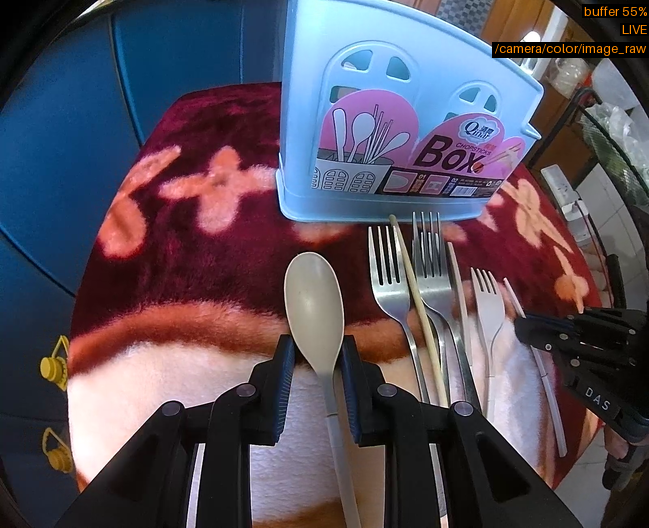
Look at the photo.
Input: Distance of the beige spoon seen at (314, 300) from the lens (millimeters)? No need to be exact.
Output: about 125mm
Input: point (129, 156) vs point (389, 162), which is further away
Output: point (129, 156)
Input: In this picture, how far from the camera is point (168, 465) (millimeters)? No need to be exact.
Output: about 43mm
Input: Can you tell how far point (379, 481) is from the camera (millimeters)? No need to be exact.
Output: about 91mm
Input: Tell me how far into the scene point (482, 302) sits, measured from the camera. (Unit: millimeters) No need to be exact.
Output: about 140mm
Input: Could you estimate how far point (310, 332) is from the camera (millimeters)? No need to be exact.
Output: about 119mm
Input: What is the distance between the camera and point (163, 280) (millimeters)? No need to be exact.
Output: about 126mm
